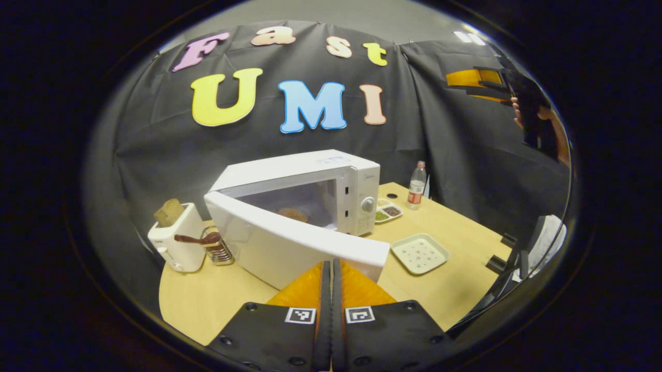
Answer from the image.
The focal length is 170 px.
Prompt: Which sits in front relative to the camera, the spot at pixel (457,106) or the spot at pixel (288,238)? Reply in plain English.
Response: Closer: the spot at pixel (288,238)

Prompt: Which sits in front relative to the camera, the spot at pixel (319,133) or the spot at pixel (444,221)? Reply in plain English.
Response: Closer: the spot at pixel (444,221)

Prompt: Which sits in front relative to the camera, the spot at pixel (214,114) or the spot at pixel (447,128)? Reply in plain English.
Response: Closer: the spot at pixel (214,114)

